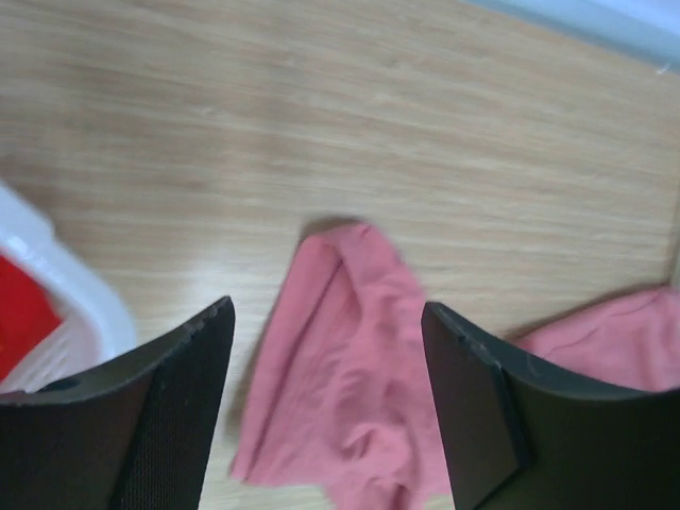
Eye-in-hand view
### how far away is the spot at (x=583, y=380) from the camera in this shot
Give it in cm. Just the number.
7.8

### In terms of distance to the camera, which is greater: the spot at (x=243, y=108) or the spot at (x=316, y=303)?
spot at (x=316, y=303)

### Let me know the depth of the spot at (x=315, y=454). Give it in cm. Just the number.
32.6

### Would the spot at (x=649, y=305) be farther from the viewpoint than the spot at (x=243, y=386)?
Yes

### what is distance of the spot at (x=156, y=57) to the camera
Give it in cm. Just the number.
23.2

